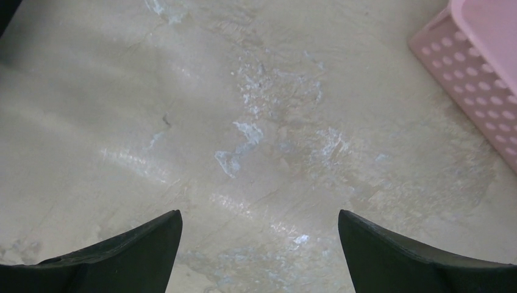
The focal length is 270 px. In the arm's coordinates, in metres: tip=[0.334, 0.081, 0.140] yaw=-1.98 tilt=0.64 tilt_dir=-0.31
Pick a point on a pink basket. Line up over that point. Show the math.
Pink basket: pixel (464, 46)
Going straight down, the gripper lands at: (268, 172)
Offset right in the image ≈ 0.142 m
Offset up in the image ≈ 0.104 m
Image right, in the arm's axes = (cos(yaw), sin(yaw)) = (cos(-1.98), sin(-1.98)) = (-0.398, -0.917)
Image up, in the arm's axes = (-sin(yaw), cos(yaw)) = (0.917, -0.398)
Move = offset right × image right + offset up × image up = 0.142 × (-0.398, -0.917) + 0.104 × (0.917, -0.398) = (0.039, -0.172) m
Target = tip + move = (0.334, 0.081) + (0.039, -0.172) = (0.373, -0.091) m
Length of the move = √(0.039² + (-0.172)²) = 0.176 m
Already lined up (within 0.02 m)? 0.176 ≥ 0.02, so no
